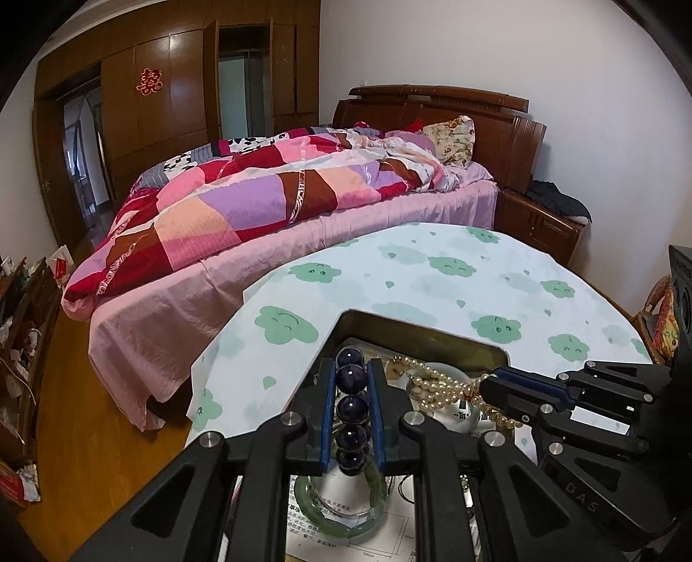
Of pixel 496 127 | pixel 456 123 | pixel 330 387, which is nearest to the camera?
pixel 330 387

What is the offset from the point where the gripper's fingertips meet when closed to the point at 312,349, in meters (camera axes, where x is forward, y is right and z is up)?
(0.112, -0.034, -0.013)

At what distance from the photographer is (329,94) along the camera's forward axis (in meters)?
2.556

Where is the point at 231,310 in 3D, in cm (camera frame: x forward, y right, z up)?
(68.4, -32.4, -3.3)

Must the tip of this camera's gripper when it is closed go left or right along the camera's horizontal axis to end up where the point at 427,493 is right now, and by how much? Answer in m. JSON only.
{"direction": "right", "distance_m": 0.019}

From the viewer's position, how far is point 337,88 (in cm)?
241.2

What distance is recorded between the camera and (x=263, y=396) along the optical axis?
19.9 centimetres

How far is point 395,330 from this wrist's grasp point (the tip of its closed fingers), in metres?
0.104

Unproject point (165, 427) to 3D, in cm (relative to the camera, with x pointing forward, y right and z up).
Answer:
(69.9, -65.4, -46.4)

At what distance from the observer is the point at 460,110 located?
1.347m

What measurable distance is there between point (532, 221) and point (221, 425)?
5.130 feet

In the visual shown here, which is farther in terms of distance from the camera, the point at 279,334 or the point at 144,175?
the point at 144,175

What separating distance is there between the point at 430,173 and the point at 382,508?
1.231 metres

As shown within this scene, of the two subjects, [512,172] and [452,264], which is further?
[512,172]

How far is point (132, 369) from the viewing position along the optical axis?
0.549 metres

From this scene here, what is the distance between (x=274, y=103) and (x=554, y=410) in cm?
341.0

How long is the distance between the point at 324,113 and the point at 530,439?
3.652 m

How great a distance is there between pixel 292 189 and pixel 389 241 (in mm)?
514

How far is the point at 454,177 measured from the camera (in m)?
1.150

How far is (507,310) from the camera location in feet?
0.959

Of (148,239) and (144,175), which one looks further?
(144,175)

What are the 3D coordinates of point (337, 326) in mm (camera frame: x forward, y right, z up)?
(217, -9, -23)

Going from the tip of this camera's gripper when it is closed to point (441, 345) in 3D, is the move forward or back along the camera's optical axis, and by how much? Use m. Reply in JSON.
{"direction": "forward", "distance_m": 0.085}

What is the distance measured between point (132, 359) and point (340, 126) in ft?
8.645

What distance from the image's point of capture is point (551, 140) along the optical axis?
1.071 m

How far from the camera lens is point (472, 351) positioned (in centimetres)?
20.7

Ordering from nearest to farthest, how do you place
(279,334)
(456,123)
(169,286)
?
(279,334), (169,286), (456,123)
